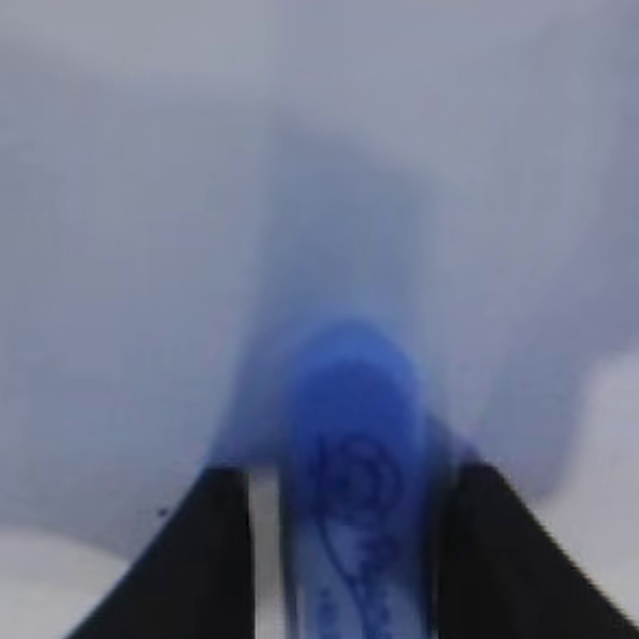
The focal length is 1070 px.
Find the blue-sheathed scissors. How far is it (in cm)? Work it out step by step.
Position in the image: (352, 533)
Edge pixels: (286, 582), (423, 579)
Size in pixels = sqrt((423 - 286)**2 + (582 - 579)**2) = 137 px
True size ~ 1.4 cm
Distance from the camera = focal length * true size / size in pixels = 1070 * 1.4 / 137 = 10.9 cm
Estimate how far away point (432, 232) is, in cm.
10.5
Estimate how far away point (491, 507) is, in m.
0.104
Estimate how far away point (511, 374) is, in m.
0.113
